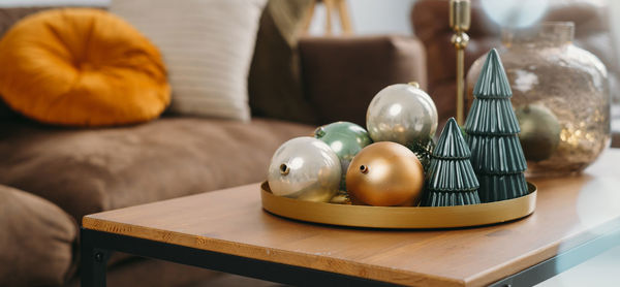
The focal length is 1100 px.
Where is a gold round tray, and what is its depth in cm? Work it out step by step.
Position in the image: (399, 213)
Opposite edges: (262, 206), (533, 211)
Size in pixels = √((533 - 262)² + (211 - 206)²) = 271 px
True size ≈ 28.3 cm
Depth = focal length × true size / size in pixels = 1100 × 28.3 / 271 = 114.9 cm
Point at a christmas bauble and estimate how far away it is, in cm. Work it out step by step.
Position in the image: (385, 176)
Opposite edges: (346, 176), (423, 176)
Size in pixels = 423 - 346 = 77 px
True size ≈ 8.1 cm
Depth = focal length × true size / size in pixels = 1100 × 8.1 / 77 = 115.7 cm
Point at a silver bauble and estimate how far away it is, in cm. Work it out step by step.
Position in the image: (305, 170)
Opposite edges: (269, 166), (340, 173)
Size in pixels = √((340 - 269)² + (173 - 166)²) = 71 px
True size ≈ 7.9 cm
Depth = focal length × true size / size in pixels = 1100 × 7.9 / 71 = 122.4 cm
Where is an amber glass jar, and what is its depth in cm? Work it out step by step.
Position in the image: (554, 97)
Opposite edges: (529, 28), (580, 170)
Size in pixels = √((580 - 529)² + (170 - 28)²) = 151 px
True size ≈ 20.6 cm
Depth = focal length × true size / size in pixels = 1100 × 20.6 / 151 = 150.1 cm
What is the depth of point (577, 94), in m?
1.499
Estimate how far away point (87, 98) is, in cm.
195.8
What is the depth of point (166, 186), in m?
1.740
